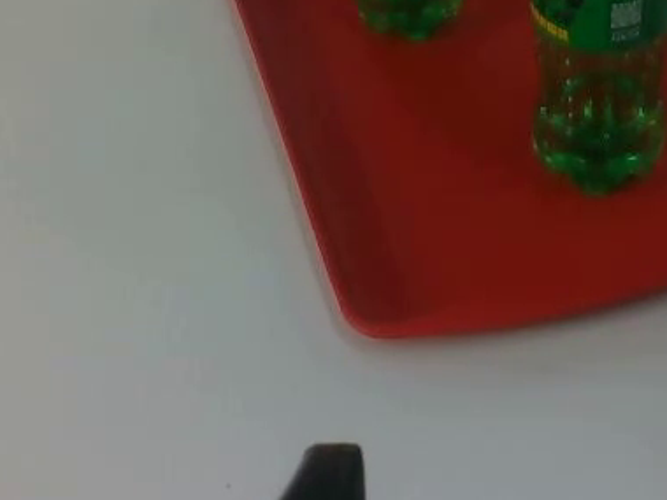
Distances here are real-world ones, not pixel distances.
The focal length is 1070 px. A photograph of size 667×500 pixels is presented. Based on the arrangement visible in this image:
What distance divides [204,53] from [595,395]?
0.994ft

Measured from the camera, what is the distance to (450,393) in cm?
45.6

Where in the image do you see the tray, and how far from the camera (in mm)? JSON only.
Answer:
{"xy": [422, 204], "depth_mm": 519}

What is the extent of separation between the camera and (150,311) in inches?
19.94

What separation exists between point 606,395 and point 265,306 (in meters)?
0.158

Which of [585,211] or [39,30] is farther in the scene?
[39,30]

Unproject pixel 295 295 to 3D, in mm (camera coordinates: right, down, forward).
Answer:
(-17, 21, 500)

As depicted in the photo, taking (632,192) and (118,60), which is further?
(118,60)

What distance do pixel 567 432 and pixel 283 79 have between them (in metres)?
0.252

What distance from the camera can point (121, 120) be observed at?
0.590 metres

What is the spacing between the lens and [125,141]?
580 millimetres

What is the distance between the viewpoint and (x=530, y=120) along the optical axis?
54.3cm

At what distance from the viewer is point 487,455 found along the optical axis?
43.6cm

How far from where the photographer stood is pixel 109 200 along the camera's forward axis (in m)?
0.554

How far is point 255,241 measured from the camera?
0.523 metres

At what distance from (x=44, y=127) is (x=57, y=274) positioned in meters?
0.106

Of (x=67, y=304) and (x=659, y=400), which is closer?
(x=659, y=400)

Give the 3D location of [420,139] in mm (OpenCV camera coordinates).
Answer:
(44, -57, 546)
